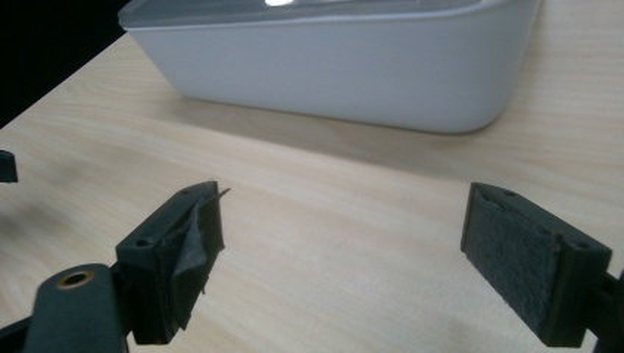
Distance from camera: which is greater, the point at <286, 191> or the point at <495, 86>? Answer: The point at <286, 191>
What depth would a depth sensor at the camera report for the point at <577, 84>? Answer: About 19.4 cm
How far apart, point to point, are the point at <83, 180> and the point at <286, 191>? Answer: About 20.0 cm
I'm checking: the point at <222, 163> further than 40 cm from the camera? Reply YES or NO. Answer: NO
